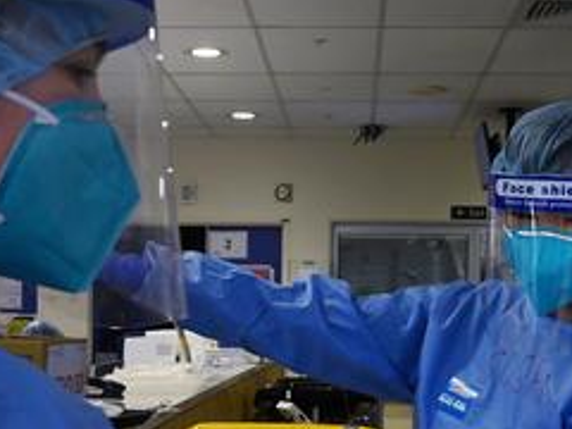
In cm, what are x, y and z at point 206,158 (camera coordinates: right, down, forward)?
(-64, -44, 870)

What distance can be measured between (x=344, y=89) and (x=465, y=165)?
6.78 ft

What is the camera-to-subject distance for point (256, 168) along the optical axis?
870cm

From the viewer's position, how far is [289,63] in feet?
20.4

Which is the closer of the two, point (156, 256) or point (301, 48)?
point (156, 256)

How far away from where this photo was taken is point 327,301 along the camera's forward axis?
1815 millimetres

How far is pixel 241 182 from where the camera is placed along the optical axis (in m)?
8.68

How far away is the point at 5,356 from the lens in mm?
665

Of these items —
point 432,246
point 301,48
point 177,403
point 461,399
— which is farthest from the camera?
point 432,246

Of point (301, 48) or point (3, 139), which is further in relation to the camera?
point (301, 48)

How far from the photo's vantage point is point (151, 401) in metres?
2.94

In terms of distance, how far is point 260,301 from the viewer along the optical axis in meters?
1.78

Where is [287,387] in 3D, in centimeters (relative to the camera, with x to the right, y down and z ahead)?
(0, 63, 393)

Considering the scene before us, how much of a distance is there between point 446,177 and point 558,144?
23.1ft

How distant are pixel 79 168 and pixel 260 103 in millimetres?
6592

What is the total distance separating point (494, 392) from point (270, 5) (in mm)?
3697

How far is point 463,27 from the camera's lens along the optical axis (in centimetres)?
540

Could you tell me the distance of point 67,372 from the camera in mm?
1956

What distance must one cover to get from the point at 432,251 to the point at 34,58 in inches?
314

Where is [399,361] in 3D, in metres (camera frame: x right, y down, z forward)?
(0.19, 0.25, 1.83)

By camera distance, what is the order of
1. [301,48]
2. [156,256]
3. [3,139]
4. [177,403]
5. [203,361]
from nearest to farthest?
[3,139]
[156,256]
[177,403]
[203,361]
[301,48]

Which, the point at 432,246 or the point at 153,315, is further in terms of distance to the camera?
the point at 432,246

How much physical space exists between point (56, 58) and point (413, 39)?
4.95 m
